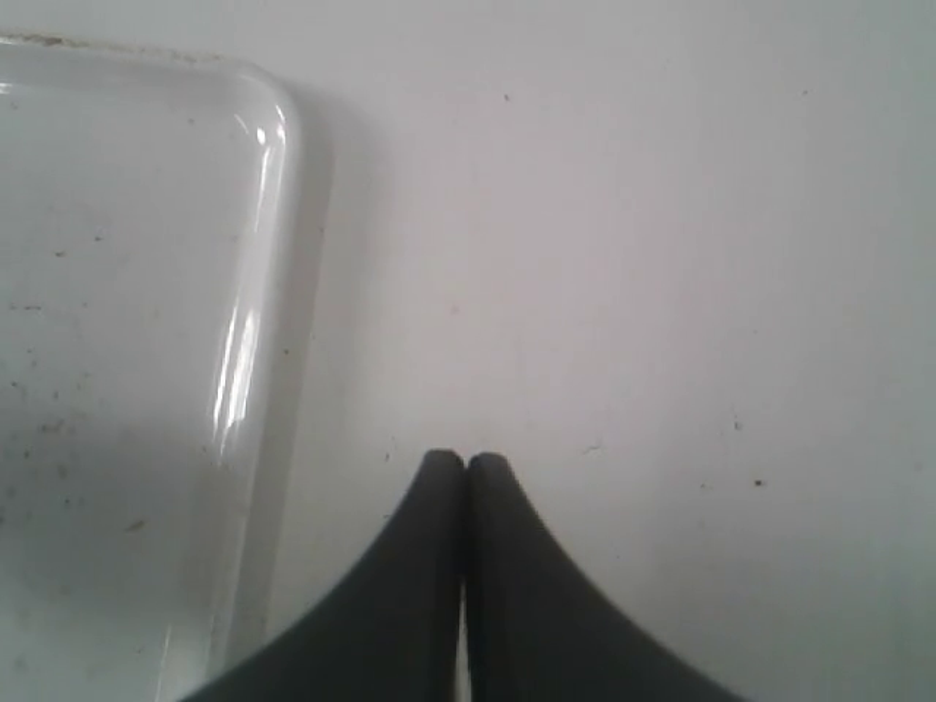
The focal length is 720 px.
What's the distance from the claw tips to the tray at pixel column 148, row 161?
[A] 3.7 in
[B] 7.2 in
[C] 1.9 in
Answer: [B] 7.2 in
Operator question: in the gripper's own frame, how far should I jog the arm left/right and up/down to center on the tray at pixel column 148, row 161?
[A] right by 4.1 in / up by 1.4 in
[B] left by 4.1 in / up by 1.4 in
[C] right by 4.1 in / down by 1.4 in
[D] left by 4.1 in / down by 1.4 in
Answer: [B] left by 4.1 in / up by 1.4 in
